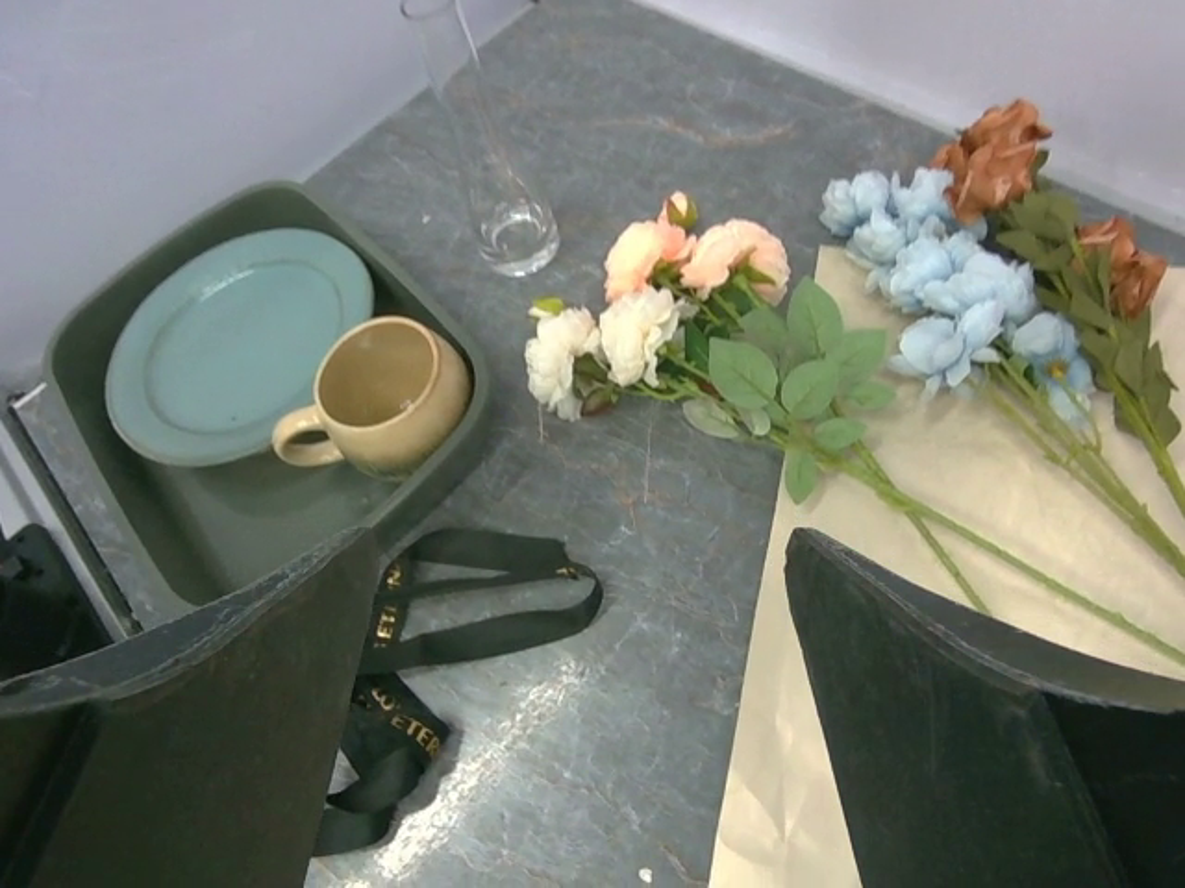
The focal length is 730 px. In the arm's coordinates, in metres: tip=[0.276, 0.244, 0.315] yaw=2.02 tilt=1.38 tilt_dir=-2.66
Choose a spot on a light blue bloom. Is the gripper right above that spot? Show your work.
Light blue bloom: at (939, 346)
Going straight down, the gripper lands at: (681, 742)
Gap right in the picture ≈ 0.175 m
Gap up in the picture ≈ 0.210 m
Picture right, in the arm's axes = (cos(yaw), sin(yaw)) = (cos(2.02), sin(2.02)) = (-0.434, 0.901)
Picture up, in the arm's axes = (-sin(yaw), cos(yaw)) = (-0.901, -0.434)
Move = gap right × picture right + gap up × picture up = 0.175 × (-0.434, 0.901) + 0.210 × (-0.901, -0.434) = (-0.265, 0.067) m
Target = tip + move = (0.276, 0.244) + (-0.265, 0.067) = (0.011, 0.311) m
Distance to move = √((-0.265)² + 0.067²) = 0.273 m
Lined up (within 0.02 m)? 0.273 ≥ 0.02, so no
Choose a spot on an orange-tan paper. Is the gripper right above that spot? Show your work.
Orange-tan paper: at (948, 452)
Going straight down, the gripper lands at: (681, 742)
Gap right in the picture ≈ 0.181 m
Gap up in the picture ≈ 0.164 m
Picture right, in the arm's axes = (cos(yaw), sin(yaw)) = (cos(2.02), sin(2.02)) = (-0.434, 0.901)
Picture up, in the arm's axes = (-sin(yaw), cos(yaw)) = (-0.901, -0.434)
Move = gap right × picture right + gap up × picture up = 0.181 × (-0.434, 0.901) + 0.164 × (-0.901, -0.434) = (-0.226, 0.092) m
Target = tip + move = (0.276, 0.244) + (-0.226, 0.092) = (0.050, 0.336) m
Distance to move = √((-0.226)² + 0.092²) = 0.244 m
Lined up (within 0.02 m)? 0.244 ≥ 0.02, so no
